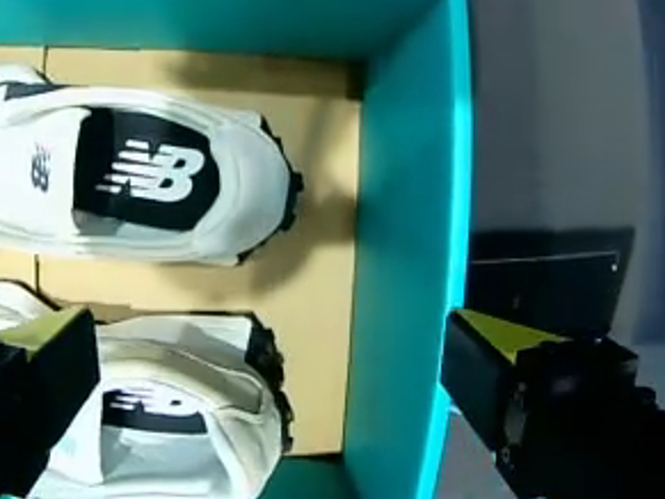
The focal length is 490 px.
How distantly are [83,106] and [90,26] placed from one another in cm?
7.1

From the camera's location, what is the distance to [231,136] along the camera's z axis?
0.180 m

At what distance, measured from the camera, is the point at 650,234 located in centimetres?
38.7

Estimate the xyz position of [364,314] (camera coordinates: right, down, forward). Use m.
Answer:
(0.020, 0.040, 0.296)

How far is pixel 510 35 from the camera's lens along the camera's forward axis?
0.324 meters

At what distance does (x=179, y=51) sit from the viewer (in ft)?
0.891

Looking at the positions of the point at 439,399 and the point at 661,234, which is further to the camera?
the point at 661,234

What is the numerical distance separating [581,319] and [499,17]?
259mm

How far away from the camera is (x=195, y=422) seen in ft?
0.885

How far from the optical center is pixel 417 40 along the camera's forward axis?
0.206 meters

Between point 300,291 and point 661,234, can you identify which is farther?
point 661,234

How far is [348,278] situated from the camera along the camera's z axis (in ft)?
1.049

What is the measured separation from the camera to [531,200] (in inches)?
13.74

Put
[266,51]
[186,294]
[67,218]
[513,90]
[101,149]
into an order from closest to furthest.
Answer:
1. [67,218]
2. [101,149]
3. [266,51]
4. [186,294]
5. [513,90]

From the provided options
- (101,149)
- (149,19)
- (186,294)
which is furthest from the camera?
(186,294)

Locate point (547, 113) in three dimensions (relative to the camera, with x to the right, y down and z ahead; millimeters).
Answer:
(170, -98, 341)

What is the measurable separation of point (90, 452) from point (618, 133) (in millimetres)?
440

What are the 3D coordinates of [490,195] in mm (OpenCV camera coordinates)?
(115, -36, 340)

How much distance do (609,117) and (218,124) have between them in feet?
1.106

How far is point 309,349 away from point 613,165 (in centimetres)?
29.1

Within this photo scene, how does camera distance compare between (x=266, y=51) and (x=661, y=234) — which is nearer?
(x=266, y=51)

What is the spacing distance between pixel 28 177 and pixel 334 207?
0.187 metres

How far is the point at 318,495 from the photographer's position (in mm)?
293
